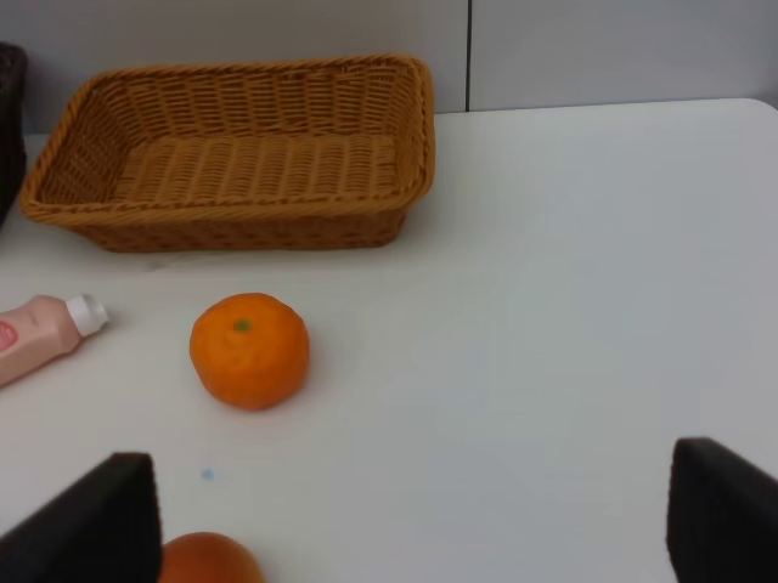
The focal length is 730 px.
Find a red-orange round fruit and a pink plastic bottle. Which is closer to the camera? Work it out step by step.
Red-orange round fruit: at (206, 558), depth ≈ 33.8 cm
Pink plastic bottle: at (32, 341), depth ≈ 47.0 cm
Comparison: 33.8 < 47.0
Closer: red-orange round fruit
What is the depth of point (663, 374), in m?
0.46
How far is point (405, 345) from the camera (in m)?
0.49
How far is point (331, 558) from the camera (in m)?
0.39
